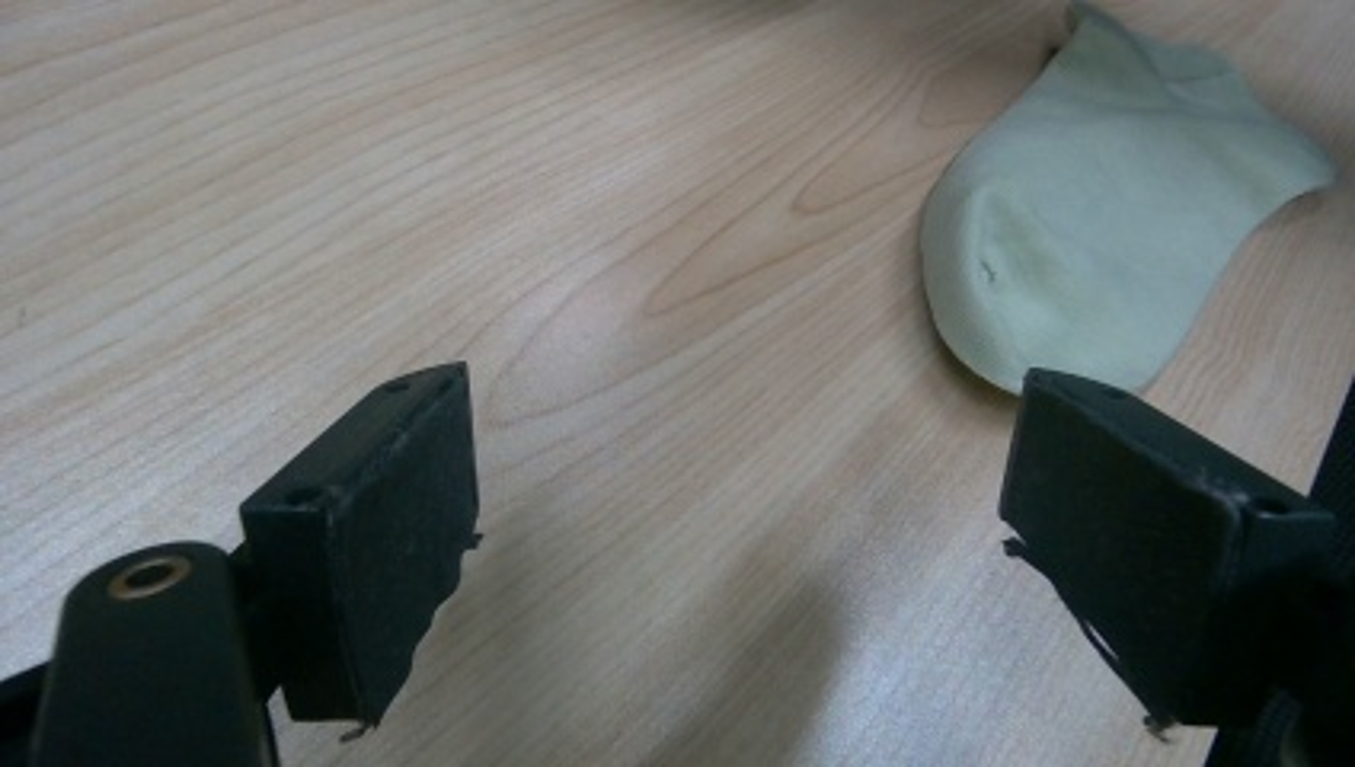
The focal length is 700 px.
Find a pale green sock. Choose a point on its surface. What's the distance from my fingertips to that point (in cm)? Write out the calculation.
Where the fingertips would meet: at (736, 430), depth ≈ 11.4 cm
Pale green sock: at (1097, 202), depth ≈ 18.6 cm
Ahead = object depth - fingertip depth = 18.6 - 11.4 = 7.2 cm
Right of the fingertips ≈ 10.4 cm
Down from the fingertips ≈ -5.7 cm
Total distance = √(ahead² + right² + down²) = √(7.2² + 10.4² + (-5.7)²) = 13.9 cm
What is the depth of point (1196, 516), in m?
0.066
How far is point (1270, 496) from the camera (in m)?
0.063
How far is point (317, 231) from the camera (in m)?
0.134
